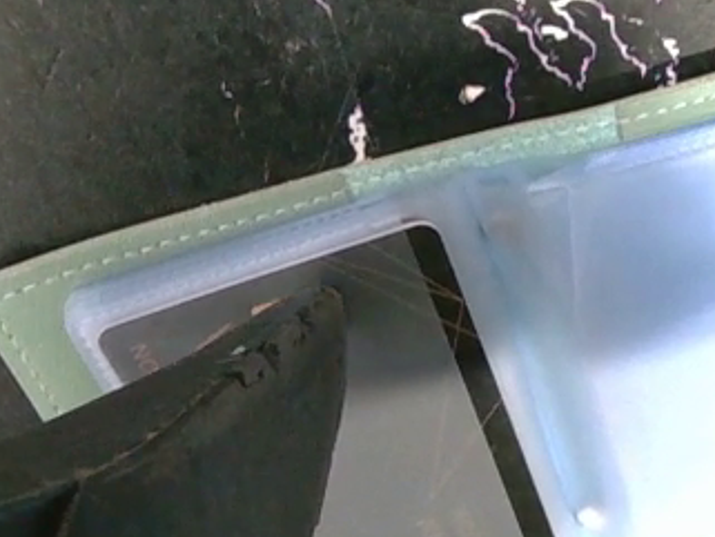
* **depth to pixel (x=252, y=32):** 14 centimetres
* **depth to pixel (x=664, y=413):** 17 centimetres
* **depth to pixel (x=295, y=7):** 14 centimetres
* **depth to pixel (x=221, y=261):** 16 centimetres
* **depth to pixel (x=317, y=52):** 14 centimetres
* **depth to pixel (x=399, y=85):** 14 centimetres
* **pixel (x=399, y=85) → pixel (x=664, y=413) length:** 8 centimetres
